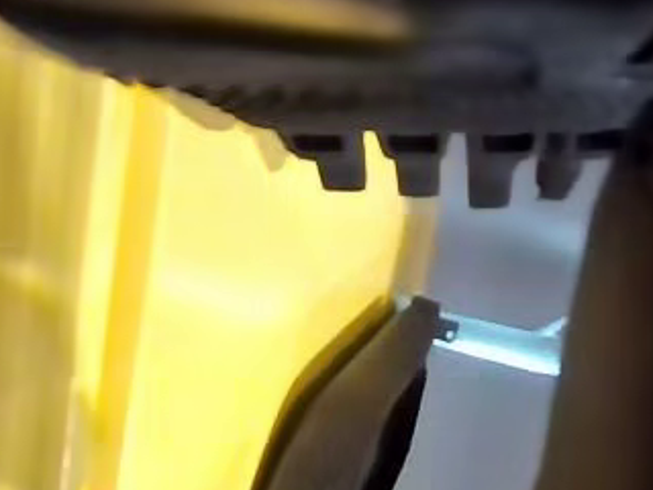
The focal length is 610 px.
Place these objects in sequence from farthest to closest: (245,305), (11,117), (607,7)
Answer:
(245,305), (11,117), (607,7)

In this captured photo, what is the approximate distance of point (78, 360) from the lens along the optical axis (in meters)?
0.159

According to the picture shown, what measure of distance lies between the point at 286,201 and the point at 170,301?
6.2 centimetres

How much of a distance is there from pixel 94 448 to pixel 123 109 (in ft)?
0.272

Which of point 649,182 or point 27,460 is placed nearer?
point 649,182

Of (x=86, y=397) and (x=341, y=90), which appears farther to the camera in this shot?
(x=86, y=397)

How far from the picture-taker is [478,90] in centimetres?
6.3

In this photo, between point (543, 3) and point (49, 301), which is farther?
point (49, 301)

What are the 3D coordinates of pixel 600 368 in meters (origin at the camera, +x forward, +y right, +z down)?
(0.061, 0.029, 0.013)

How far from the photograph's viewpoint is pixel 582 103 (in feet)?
0.205

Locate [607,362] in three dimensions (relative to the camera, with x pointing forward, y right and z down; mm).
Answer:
(60, 30, 13)

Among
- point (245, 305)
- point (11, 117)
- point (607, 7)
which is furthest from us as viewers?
point (245, 305)

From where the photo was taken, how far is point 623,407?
57 millimetres

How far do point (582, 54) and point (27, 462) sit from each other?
0.543 ft

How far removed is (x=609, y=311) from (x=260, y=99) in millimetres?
45

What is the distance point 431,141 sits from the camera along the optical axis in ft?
0.367

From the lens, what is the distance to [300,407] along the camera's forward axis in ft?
0.875

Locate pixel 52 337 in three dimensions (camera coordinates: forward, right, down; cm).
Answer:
(16.0, -6.3, 2.2)

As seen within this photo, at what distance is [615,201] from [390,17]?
30 millimetres

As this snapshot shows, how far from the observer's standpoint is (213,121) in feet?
0.522

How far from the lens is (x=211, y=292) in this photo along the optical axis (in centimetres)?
18.6

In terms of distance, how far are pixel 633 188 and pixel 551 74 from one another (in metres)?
0.014

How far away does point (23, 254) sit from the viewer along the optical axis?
15.7cm
